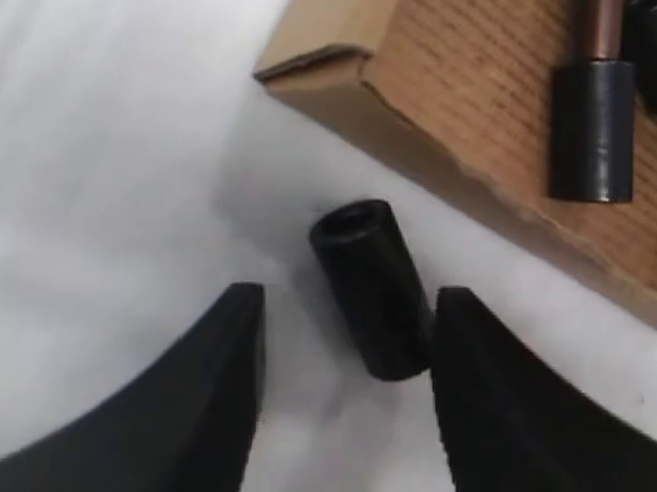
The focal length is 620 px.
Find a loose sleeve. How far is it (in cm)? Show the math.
Pixel: (373, 286)
Endpoints: (342, 207), (416, 376)
Size in pixels = √((416 − 342)² + (376 − 207)²) = 184 px
Real size ≈ 3.6 cm
Distance from the camera = focal length × real size ÷ size in pixels = 620 × 3.6 ÷ 184 = 12.1 cm
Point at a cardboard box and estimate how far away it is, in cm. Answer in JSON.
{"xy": [354, 66], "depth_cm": 9.1}
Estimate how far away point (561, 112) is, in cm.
15.1
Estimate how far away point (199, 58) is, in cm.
12.0
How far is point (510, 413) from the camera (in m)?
0.075
